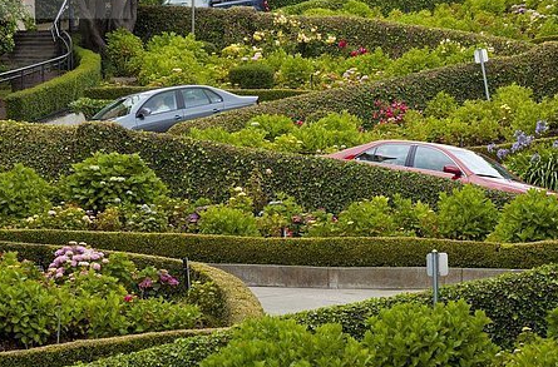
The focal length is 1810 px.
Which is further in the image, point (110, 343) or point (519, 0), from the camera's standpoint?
point (519, 0)

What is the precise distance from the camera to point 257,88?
36.5 meters

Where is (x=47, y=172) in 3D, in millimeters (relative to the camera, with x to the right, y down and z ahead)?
(-3118, -152, 24383)

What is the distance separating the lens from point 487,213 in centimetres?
2131

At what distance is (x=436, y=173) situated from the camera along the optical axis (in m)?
23.7

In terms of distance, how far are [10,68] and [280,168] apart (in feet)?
54.3

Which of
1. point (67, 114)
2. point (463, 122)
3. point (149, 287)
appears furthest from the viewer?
point (67, 114)

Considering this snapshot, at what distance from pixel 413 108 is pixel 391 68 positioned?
14.0 feet

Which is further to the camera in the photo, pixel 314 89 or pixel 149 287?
pixel 314 89

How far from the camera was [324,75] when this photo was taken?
36.8 metres

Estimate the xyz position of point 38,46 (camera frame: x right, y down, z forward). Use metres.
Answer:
(-5.40, -3.07, 40.67)

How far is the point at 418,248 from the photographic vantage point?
66.9ft

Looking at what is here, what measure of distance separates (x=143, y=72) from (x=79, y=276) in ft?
69.6

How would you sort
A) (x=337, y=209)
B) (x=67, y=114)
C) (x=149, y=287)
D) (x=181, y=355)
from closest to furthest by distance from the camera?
1. (x=181, y=355)
2. (x=149, y=287)
3. (x=337, y=209)
4. (x=67, y=114)

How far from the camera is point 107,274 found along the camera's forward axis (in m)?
18.0

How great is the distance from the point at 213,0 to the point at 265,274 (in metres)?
25.2

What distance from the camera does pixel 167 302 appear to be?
1728 centimetres

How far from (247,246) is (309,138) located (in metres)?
6.65

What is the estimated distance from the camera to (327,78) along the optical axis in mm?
36663

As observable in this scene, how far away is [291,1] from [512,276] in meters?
36.3

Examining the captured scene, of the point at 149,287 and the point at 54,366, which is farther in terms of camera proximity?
the point at 149,287

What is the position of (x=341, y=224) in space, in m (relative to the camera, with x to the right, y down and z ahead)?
(0.74, 0.49, 21.46)

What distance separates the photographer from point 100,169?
76.2 feet
